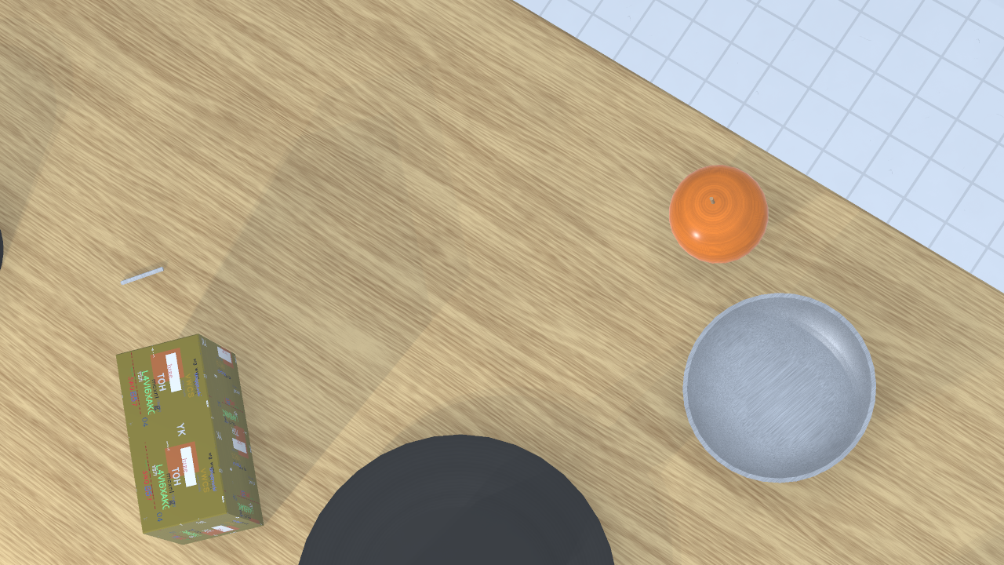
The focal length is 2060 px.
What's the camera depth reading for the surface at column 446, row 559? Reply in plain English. I'd say 1.46m.
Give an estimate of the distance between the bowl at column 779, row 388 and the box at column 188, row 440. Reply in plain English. Somewhere around 0.41m.
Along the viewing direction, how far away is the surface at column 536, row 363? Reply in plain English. It's 1.48m away.
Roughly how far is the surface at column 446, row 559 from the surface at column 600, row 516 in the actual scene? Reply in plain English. About 0.11m, straight-line.
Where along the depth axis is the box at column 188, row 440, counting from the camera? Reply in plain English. Maybe 1.44m.
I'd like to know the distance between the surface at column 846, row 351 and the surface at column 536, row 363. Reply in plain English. About 0.22m, straight-line.
